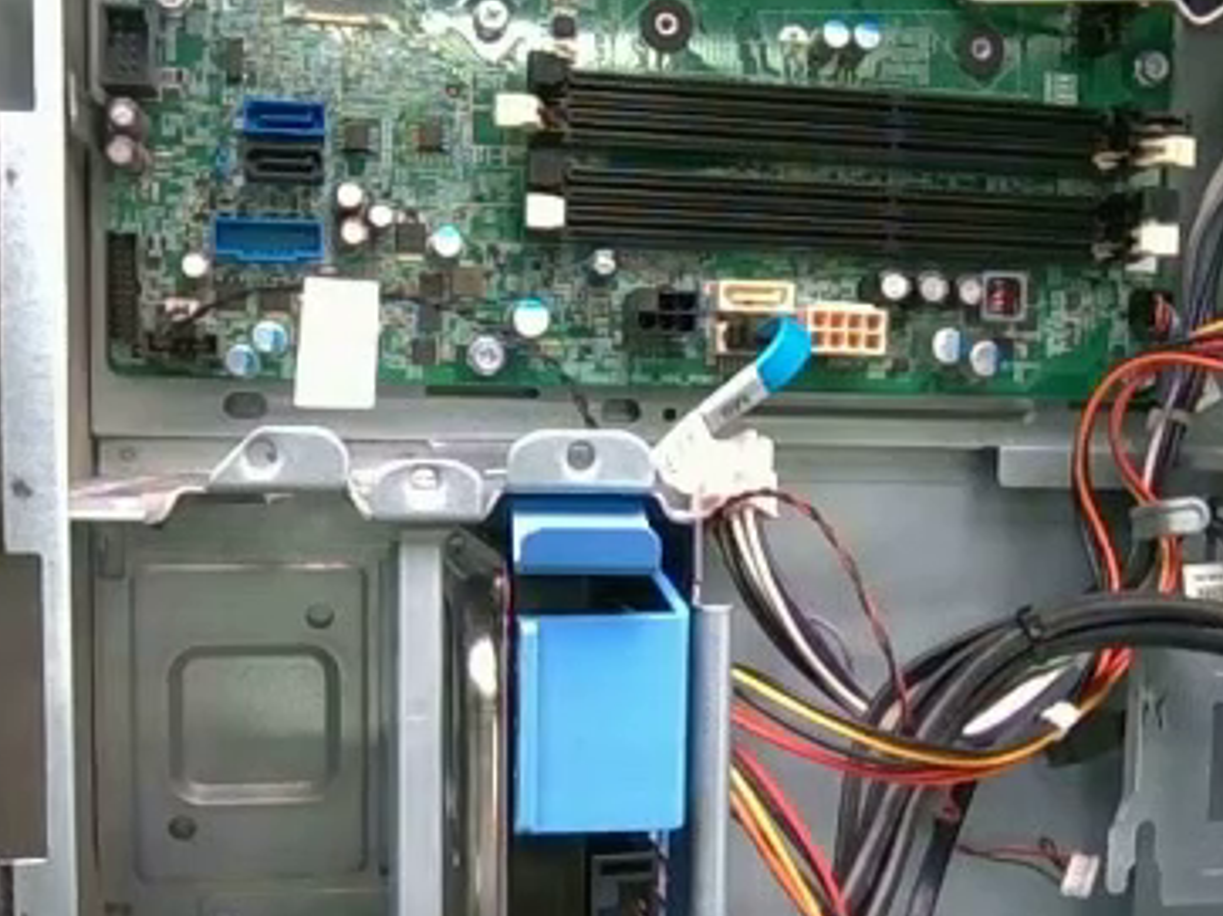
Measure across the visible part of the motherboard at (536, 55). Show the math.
Real size: about 24.2 cm
Endpoints: (96, 55), (1170, 55)
Apparent size = 1170 - 96 = 1074 px
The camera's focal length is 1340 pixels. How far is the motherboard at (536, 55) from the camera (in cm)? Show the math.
Distance from the camera = focal length * real size / apparent size = 1340 * 24.2 / 1074 = 30.2 cm
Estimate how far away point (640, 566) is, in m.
0.154
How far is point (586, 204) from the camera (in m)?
0.289
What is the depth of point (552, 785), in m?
0.159
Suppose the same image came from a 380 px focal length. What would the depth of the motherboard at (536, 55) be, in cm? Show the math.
Distance from the camera = focal length * real size / apparent size = 380 * 24.2 / 1074 = 8.6 cm
